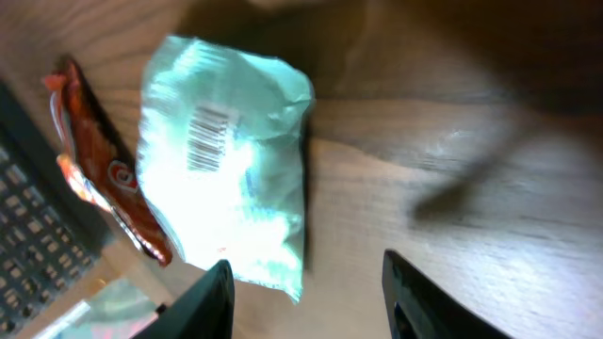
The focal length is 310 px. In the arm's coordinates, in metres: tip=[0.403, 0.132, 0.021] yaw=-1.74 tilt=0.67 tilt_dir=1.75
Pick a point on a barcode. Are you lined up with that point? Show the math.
Barcode: at (210, 126)
Spot straight below the gripper: (352, 217)
Gap right in the image ≈ -0.033 m
Gap up in the image ≈ 0.042 m
Image right, in the arm's axes = (cos(yaw), sin(yaw)) = (cos(-1.74), sin(-1.74)) = (-0.168, -0.986)
Image up, in the arm's axes = (-sin(yaw), cos(yaw)) = (0.986, -0.168)
Move = gap right × image right + gap up × image up = -0.033 × (-0.168, -0.986) + 0.042 × (0.986, -0.168) = (0.047, 0.025) m
Target = tip + move = (0.403, 0.132) + (0.047, 0.025) = (0.450, 0.157) m
Distance to move = √(0.047² + 0.025²) = 0.053 m
Lined up (within 0.02 m)? 0.053 ≥ 0.02, so no
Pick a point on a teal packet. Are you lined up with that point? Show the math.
Teal packet: at (229, 98)
Spot straight below the gripper: (352, 217)
Gap right in the image ≈ -0.031 m
Gap up in the image ≈ 0.049 m
Image right, in the arm's axes = (cos(yaw), sin(yaw)) = (cos(-1.74), sin(-1.74)) = (-0.168, -0.986)
Image up, in the arm's axes = (-sin(yaw), cos(yaw)) = (0.986, -0.168)
Move = gap right × image right + gap up × image up = -0.031 × (-0.168, -0.986) + 0.049 × (0.986, -0.168) = (0.054, 0.022) m
Target = tip + move = (0.403, 0.132) + (0.054, 0.022) = (0.457, 0.154) m
Distance to move = √(0.054² + 0.022²) = 0.058 m
Lined up (within 0.02 m)? 0.058 ≥ 0.02, so no
